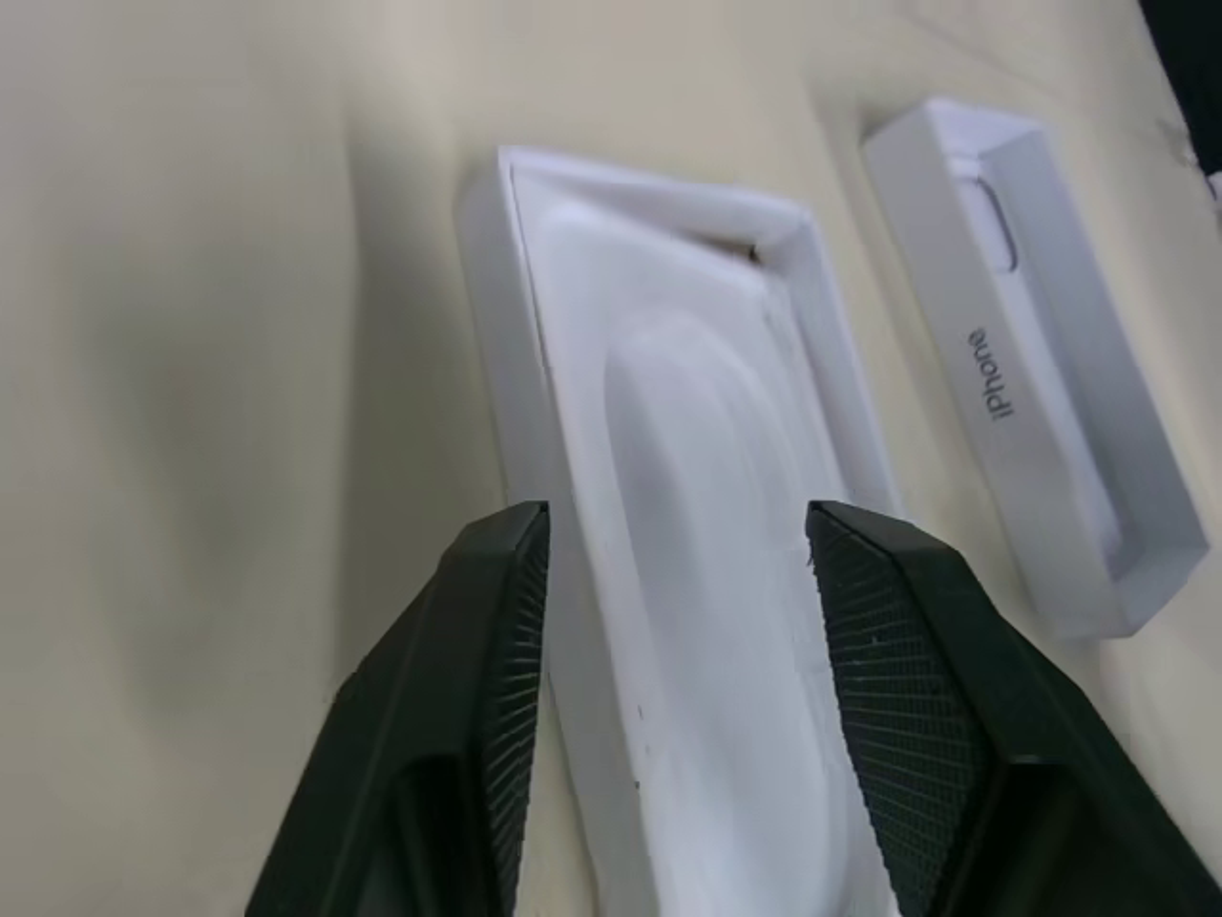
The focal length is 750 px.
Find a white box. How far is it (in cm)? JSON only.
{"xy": [1075, 383], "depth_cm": 28.8}
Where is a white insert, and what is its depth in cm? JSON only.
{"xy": [680, 400], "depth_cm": 16.4}
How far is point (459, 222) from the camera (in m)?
0.145
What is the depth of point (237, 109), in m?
0.125
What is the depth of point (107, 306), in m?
0.106
